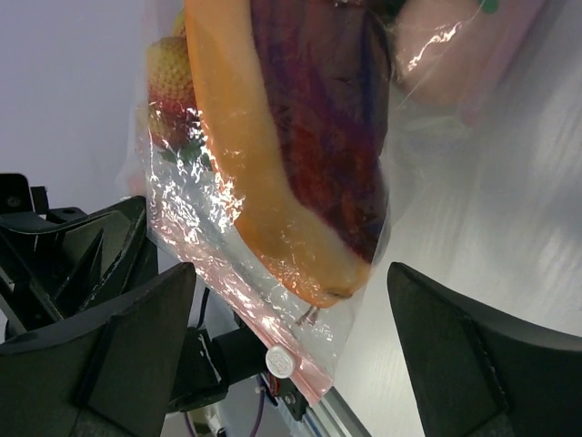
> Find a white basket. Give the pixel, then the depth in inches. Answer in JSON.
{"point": null, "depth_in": null}
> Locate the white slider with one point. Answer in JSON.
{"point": [280, 361]}
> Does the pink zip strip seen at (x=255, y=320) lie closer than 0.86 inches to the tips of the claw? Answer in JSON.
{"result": false}
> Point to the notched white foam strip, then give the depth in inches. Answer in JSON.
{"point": null, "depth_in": null}
